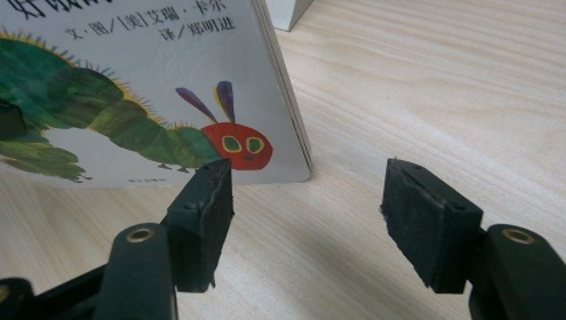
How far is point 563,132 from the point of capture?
0.14m

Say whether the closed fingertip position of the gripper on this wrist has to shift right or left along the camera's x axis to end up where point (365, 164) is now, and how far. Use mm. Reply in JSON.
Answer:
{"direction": "right", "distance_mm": 36}

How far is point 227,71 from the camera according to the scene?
0.329ft

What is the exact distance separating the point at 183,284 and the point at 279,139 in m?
0.07

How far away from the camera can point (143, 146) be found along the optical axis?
0.475 feet

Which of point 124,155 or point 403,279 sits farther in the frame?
point 124,155

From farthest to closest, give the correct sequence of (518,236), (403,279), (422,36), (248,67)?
(422,36)
(403,279)
(248,67)
(518,236)

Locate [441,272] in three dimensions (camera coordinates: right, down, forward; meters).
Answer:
(0.039, 0.028, 0.071)

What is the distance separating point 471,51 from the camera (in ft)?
0.56

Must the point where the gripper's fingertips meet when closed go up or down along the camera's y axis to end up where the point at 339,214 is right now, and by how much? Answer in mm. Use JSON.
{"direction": "down", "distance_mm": 21}

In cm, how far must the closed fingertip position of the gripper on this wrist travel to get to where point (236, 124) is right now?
3.7

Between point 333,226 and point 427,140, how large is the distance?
0.224 ft

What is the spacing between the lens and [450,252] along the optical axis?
2.73 inches

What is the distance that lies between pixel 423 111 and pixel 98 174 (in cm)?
19.5

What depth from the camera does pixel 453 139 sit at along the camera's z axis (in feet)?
0.50

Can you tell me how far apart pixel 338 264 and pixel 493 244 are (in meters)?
0.09

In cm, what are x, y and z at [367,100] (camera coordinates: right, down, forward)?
(5.1, -3.5, 17.3)

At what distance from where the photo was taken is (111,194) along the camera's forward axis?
0.19m

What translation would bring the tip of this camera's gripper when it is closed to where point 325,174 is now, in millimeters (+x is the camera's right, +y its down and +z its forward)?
(15, 1, 48)

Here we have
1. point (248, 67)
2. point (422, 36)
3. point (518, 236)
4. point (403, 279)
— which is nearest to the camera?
point (518, 236)

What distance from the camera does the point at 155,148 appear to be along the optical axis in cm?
14.6

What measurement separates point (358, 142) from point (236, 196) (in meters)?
0.08

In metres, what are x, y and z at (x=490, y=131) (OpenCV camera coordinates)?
(0.108, -0.015, 0.149)

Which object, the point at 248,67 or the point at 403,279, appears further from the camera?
the point at 403,279

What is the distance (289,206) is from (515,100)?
0.13 metres

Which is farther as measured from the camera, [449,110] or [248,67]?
[449,110]

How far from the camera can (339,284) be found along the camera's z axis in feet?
0.45
